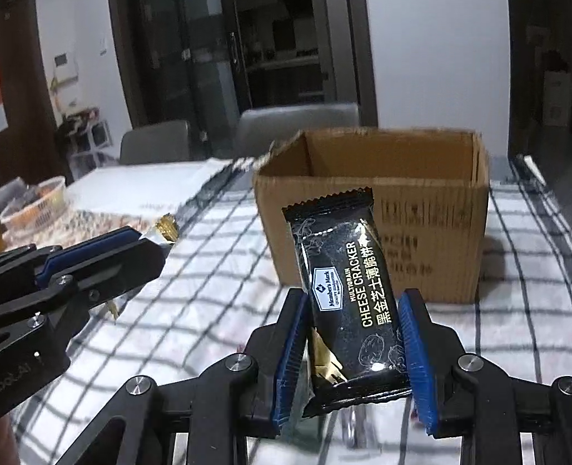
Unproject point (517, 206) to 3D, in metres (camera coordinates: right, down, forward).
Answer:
(0.365, -0.037, 0.454)

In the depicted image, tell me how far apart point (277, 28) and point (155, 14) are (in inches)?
87.80

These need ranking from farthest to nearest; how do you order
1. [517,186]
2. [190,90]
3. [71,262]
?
[190,90]
[517,186]
[71,262]

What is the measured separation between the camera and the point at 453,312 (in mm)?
327

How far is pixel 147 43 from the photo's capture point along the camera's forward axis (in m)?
1.795

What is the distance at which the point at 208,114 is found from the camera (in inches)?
75.22

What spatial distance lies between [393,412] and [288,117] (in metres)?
0.760

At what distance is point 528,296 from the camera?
12.09 inches

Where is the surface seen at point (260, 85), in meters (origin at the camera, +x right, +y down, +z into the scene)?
(-0.332, -1.616, 3.576)

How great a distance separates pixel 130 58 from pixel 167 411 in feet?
7.658

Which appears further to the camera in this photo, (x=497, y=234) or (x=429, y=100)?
(x=429, y=100)

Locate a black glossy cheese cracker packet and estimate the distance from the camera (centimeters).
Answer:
(348, 296), 11.9 centimeters

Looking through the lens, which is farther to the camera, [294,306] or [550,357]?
[550,357]

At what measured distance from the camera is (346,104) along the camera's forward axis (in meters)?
0.796

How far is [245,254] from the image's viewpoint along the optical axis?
0.509 metres

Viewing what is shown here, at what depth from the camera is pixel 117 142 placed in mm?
2179

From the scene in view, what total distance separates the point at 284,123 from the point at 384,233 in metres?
0.628

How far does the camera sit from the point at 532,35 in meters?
2.335
